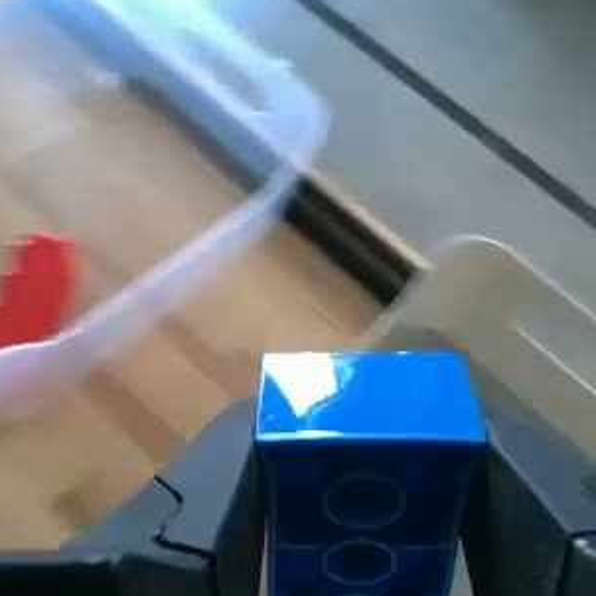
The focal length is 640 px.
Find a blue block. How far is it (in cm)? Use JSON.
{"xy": [370, 433], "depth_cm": 8.6}
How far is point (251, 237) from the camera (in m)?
0.32
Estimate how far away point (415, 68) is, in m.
1.86
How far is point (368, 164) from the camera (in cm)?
161.1
